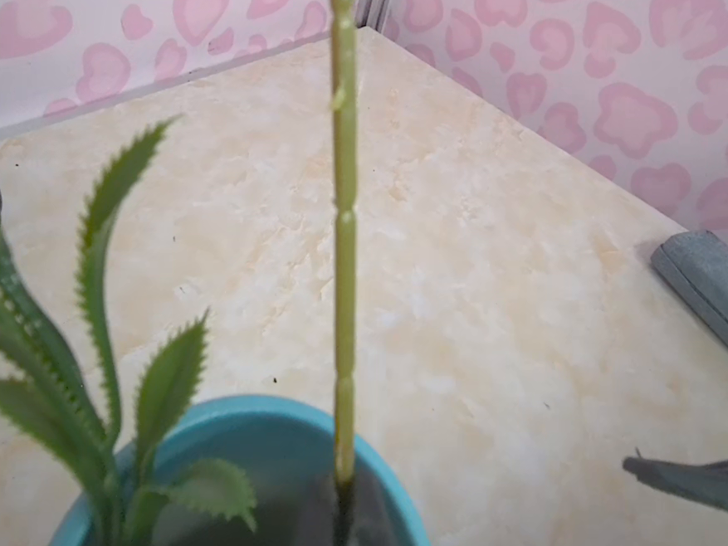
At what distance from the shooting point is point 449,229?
51.4cm

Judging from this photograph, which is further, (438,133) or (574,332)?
(438,133)

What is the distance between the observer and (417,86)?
67.8 cm

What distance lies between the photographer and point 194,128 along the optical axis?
519mm

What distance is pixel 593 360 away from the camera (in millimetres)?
459

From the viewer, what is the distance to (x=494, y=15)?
698mm

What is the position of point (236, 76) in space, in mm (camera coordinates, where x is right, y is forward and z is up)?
(-144, 593, 206)

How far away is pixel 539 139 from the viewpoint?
2.169 ft

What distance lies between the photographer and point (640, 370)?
46.4cm

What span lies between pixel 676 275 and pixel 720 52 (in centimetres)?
23.8

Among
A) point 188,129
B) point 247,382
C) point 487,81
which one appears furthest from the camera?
point 487,81

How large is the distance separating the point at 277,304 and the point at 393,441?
0.121 m

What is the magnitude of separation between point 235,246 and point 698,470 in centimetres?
34.8

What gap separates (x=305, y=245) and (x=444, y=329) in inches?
4.99

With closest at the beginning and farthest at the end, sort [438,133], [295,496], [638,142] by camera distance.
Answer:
[295,496] → [438,133] → [638,142]

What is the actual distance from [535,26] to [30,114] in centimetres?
57.6

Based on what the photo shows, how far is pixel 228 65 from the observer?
25.00 inches

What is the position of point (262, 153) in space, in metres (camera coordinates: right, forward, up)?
(-0.098, 0.519, 0.108)

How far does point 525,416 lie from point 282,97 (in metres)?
0.381

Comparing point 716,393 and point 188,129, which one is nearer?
point 716,393

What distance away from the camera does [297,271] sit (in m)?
0.440

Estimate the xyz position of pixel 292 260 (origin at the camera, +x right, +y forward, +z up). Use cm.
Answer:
(-5.8, 44.5, 1.1)

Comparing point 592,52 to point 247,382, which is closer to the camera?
point 247,382
